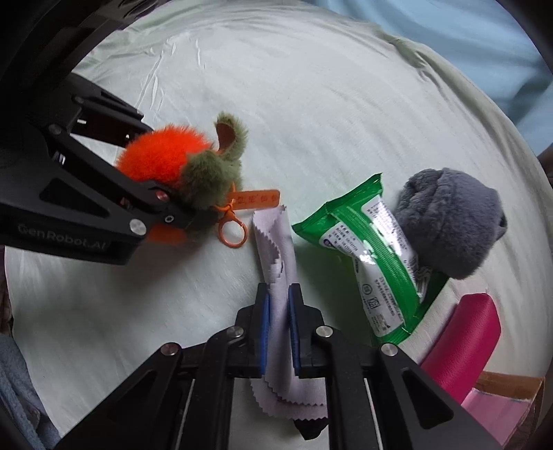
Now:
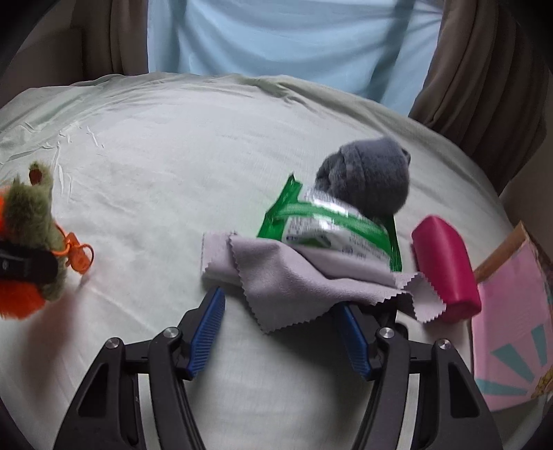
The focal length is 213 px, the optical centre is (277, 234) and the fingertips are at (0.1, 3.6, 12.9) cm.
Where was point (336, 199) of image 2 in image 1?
[399, 230]
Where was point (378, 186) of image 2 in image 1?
[447, 248]
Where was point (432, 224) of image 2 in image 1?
[483, 306]
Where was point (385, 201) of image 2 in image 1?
[444, 266]
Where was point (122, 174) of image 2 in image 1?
[212, 104]
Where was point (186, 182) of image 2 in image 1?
[271, 133]
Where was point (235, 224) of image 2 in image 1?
[295, 200]
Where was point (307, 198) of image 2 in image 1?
[369, 212]
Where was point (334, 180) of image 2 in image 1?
[410, 209]
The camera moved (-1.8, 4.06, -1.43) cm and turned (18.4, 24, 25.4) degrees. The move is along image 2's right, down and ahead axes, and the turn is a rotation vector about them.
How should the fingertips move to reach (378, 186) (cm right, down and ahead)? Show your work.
Same point in image 1: (447, 248)
Lens distortion: too large to triangulate
Estimated depth ≈ 13.6 cm
Right of the camera ≈ 7.2 cm
Down from the camera ≈ -3.4 cm
From the fingertips = (right, down, depth) - fingertips = (7.2, -3.4, 13.6) - (0.1, 3.6, 12.9) = (7.1, -7.0, 0.7) cm
Is that point where the fingertips would close? no
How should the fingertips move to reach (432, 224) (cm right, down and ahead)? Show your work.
Same point in image 1: (483, 306)
Lens distortion: too large to triangulate
Estimated depth ≈ 15.8 cm
Right of the camera ≈ 14.3 cm
Down from the camera ≈ -1.0 cm
From the fingertips = (right, down, depth) - fingertips = (14.3, -1.0, 15.8) - (0.1, 3.6, 12.9) = (14.2, -4.6, 2.9) cm
Is that point where the fingertips would close? no
